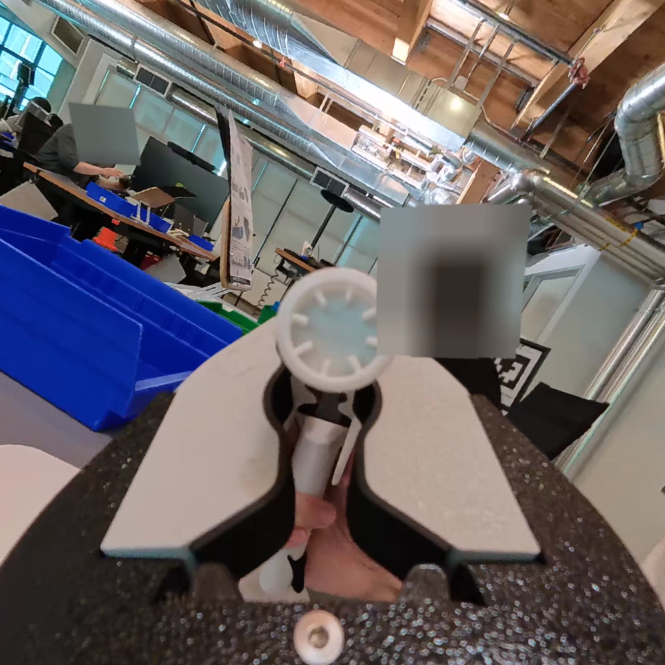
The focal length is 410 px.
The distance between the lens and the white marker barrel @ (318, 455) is 22.3 cm.
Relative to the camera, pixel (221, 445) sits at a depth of 7.8 cm.
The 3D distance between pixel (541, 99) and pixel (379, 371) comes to 410.9 cm.
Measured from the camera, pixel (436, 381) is 9.8 cm away.
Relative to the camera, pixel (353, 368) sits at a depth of 7.5 cm.
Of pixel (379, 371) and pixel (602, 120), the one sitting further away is pixel (602, 120).
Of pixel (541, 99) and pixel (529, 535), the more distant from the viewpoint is pixel (541, 99).
